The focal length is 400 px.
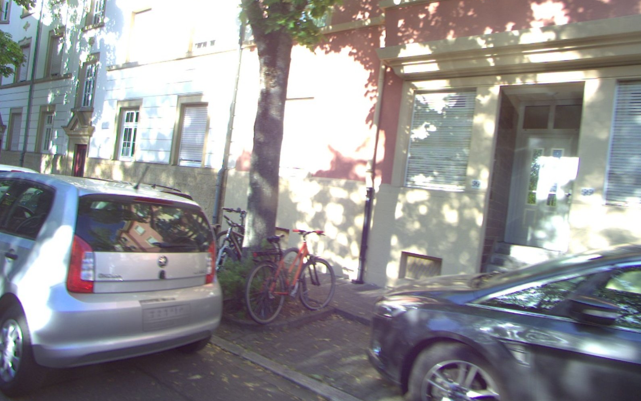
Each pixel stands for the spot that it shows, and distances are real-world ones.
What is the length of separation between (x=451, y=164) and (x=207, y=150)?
6.44 metres

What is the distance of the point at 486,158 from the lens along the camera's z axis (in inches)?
261

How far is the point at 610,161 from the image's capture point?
18.9ft

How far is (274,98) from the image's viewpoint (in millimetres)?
5357

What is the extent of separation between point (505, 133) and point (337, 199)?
3347mm

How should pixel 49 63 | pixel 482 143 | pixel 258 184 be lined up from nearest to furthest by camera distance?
pixel 258 184, pixel 482 143, pixel 49 63

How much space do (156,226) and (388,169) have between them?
5.15 meters

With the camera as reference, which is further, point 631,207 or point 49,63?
point 49,63

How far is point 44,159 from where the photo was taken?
16.4 m

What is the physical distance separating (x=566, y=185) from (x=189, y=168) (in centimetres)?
907

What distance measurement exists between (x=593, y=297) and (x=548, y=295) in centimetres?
28

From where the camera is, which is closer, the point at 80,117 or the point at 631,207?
the point at 631,207

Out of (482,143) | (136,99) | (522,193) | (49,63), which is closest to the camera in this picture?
(482,143)

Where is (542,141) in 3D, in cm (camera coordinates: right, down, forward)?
(441, -113, 797)

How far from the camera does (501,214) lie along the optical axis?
822 cm

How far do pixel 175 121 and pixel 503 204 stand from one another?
8.89 metres

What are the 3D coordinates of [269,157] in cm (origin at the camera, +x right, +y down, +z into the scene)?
(-70, -56, 541)

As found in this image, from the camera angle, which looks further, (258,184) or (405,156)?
(405,156)

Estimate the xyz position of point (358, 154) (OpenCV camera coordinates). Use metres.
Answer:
(0.76, -0.89, 7.97)

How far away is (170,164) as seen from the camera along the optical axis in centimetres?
1155

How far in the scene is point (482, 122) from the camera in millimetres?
6719

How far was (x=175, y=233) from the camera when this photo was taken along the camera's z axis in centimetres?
326

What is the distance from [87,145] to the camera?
48.3 ft
